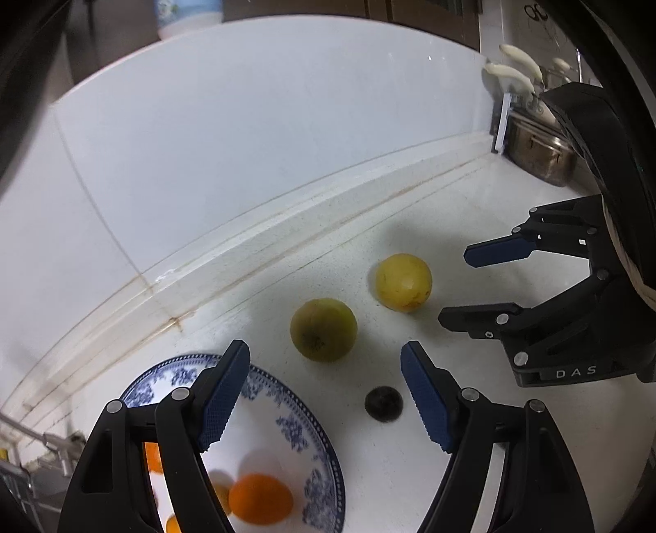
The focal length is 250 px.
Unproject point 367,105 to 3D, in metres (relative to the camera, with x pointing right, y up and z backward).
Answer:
(0.048, 0.193, -0.231)

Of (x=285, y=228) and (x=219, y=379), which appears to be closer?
(x=219, y=379)

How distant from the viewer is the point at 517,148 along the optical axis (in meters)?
0.385

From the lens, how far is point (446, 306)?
0.211m

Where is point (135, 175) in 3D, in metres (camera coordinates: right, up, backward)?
(-0.147, 0.080, -0.143)

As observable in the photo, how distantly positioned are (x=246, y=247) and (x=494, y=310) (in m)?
0.216

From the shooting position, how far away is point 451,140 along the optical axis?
14.02 inches

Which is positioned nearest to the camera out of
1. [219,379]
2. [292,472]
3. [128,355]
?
[219,379]

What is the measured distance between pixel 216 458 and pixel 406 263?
0.211m

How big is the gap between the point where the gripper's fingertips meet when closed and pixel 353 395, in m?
0.068

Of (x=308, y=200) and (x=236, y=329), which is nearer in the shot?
(x=236, y=329)

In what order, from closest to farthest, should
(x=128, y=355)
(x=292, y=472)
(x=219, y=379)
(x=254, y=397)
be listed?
(x=219, y=379), (x=292, y=472), (x=254, y=397), (x=128, y=355)

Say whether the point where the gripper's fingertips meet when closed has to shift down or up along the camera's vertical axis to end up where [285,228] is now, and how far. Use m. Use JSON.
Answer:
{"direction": "up", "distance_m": 0.087}

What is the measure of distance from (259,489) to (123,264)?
209mm

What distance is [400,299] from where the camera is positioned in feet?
0.618

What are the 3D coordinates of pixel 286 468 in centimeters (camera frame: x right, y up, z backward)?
(-2.5, -12.7, -13.1)

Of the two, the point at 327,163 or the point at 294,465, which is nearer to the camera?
the point at 294,465

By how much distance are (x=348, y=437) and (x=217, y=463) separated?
0.099m

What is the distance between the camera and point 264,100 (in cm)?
17.0

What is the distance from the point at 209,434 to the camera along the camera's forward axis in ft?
0.210

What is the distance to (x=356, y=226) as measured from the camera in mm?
296

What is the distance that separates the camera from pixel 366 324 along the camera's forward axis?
210mm

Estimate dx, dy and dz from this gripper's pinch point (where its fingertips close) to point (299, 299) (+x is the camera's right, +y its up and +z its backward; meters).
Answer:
(-0.024, 0.015, -0.104)

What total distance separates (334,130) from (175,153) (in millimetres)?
159

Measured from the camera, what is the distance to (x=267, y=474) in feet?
0.425

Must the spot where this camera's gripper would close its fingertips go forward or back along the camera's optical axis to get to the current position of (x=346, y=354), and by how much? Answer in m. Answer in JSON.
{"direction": "forward", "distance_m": 0.062}

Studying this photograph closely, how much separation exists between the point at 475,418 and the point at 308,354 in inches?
5.02
